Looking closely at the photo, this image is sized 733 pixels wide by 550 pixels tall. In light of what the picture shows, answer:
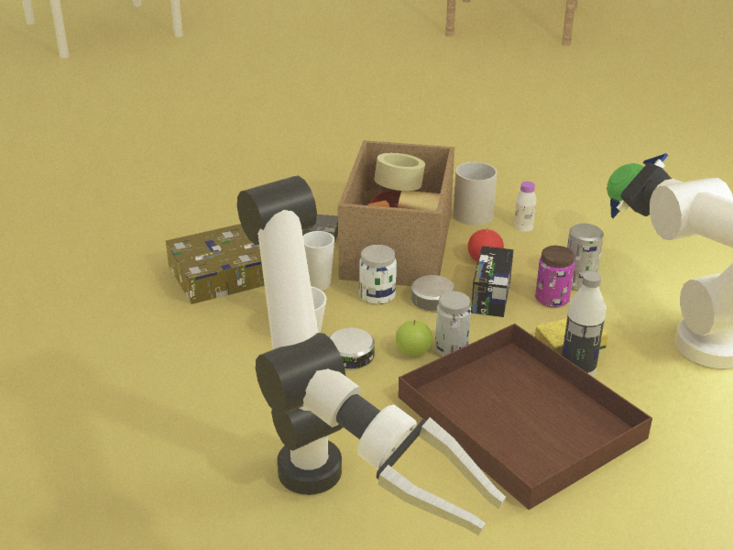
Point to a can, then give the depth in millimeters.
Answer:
[430, 291], 1860 millimeters

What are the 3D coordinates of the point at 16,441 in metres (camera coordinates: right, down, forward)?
(-0.561, 0.267, 1.557)

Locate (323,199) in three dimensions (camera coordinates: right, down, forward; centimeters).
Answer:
(-9.9, -17.5, 224.6)

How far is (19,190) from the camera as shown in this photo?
2.280m

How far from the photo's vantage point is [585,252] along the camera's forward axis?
1874 mm

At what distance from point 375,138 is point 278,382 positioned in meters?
1.496

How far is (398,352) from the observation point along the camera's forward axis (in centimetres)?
175.7

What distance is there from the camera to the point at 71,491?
4.802 ft

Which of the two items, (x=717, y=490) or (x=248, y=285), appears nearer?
(x=717, y=490)

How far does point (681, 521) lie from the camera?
1.418 metres

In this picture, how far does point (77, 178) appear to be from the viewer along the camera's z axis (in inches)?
91.80

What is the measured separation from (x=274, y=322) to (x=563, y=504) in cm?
56.2

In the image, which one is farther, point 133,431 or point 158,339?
point 158,339

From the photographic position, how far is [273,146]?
97.86 inches

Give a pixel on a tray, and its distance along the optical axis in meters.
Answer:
(524, 412), 1.613 meters

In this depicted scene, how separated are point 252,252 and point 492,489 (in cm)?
97.2

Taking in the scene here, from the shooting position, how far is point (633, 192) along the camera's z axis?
1865mm

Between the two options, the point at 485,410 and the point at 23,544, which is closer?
the point at 23,544

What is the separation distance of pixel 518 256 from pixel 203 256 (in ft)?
2.137
